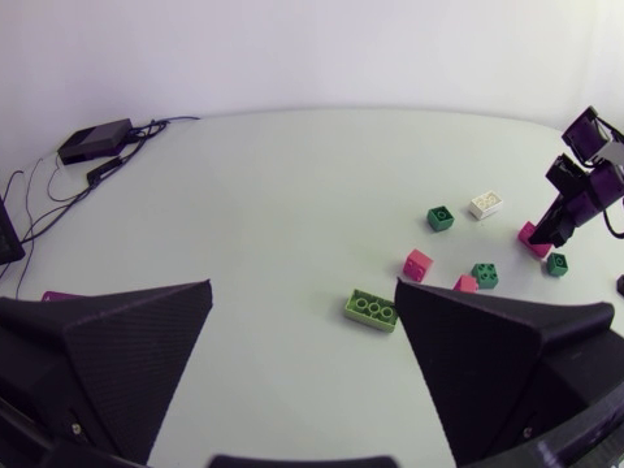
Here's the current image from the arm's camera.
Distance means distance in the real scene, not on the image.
From point (x=108, y=139), how far is point (x=541, y=181)? A rough figure will do.

42 inches

Point (x=424, y=178): more than 12 inches from the lens or not? Answer yes or no.

yes

camera to point (x=108, y=139) longer than camera to point (x=505, y=281)? Answer yes or no.

yes

Is the gap between the camera and point (x=367, y=38) smaller than 50 inches? Answer yes or no.

yes

Depth reading at point (x=404, y=386)? A rough figure will do.

11 inches

Find the depth of point (x=157, y=354). A rough figure will do.

3 inches

Please give distance of point (x=157, y=354) from point (x=505, y=281). A rough figure will do.

17 inches

